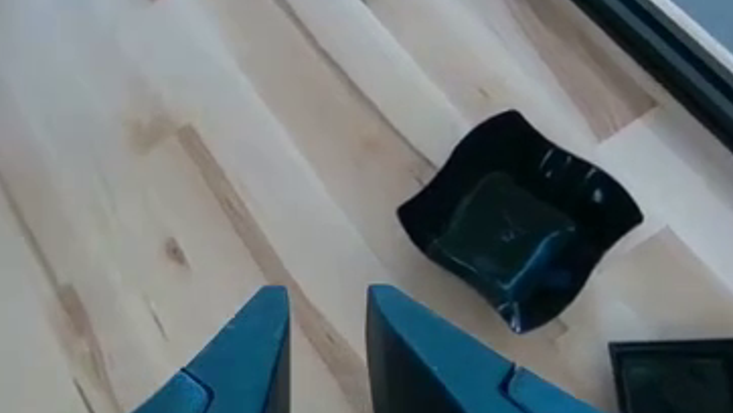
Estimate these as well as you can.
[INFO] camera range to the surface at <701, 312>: 34.4 centimeters
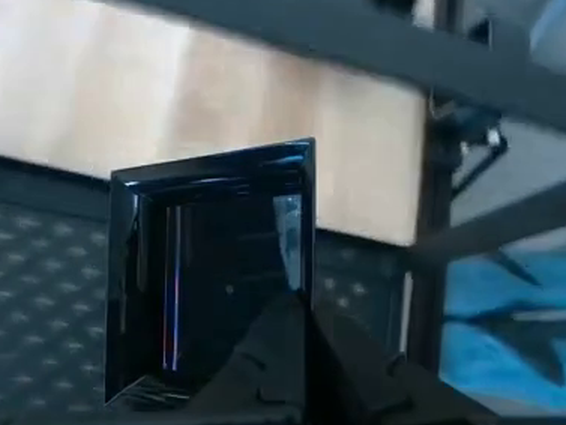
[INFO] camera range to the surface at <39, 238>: 20.7 centimeters
